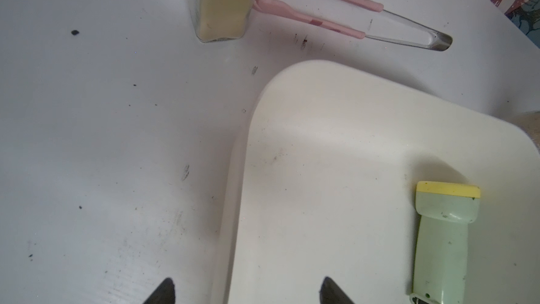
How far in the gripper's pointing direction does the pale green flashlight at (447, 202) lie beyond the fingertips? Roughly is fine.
9 cm
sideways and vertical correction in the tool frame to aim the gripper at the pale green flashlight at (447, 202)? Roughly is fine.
19 cm right / 2 cm down
